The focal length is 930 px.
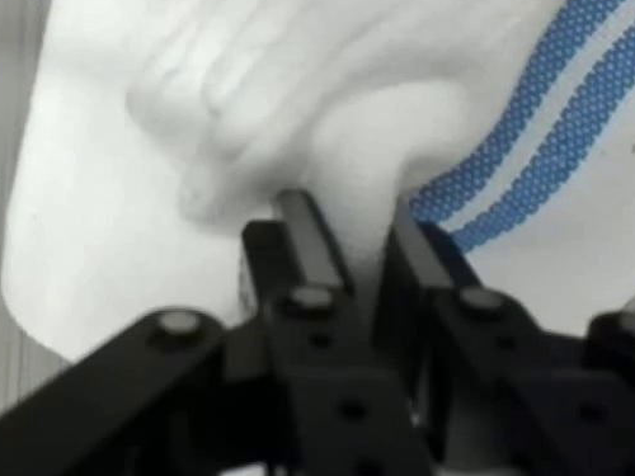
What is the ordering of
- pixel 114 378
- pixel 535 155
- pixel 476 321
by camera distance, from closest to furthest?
pixel 114 378 → pixel 476 321 → pixel 535 155

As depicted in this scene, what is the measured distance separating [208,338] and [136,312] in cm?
6.8

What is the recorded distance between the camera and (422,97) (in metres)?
0.168

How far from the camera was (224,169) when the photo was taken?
16.8 centimetres

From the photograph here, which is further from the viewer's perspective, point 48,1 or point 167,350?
point 48,1

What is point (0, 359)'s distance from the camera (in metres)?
0.223

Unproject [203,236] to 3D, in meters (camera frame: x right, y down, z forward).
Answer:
(-0.022, 0.000, 0.177)

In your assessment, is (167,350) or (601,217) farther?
(601,217)

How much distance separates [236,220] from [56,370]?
0.081m

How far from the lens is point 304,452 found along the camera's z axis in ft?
0.311

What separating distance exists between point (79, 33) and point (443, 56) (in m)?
0.066

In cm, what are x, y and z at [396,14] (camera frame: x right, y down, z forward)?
(1.3, -3.9, 16.2)

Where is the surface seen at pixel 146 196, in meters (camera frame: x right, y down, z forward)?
(-0.033, -0.008, 0.175)

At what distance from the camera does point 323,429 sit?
0.098 meters

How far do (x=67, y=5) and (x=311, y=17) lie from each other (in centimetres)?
4.5

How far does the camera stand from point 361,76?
0.165m

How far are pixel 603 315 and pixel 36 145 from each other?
10.4cm

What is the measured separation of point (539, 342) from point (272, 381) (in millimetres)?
36

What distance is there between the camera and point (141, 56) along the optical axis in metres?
0.167

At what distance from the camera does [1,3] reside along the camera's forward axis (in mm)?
180

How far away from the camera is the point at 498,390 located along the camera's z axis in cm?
11.7

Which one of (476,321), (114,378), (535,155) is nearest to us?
(114,378)

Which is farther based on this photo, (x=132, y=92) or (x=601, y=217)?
(x=601, y=217)
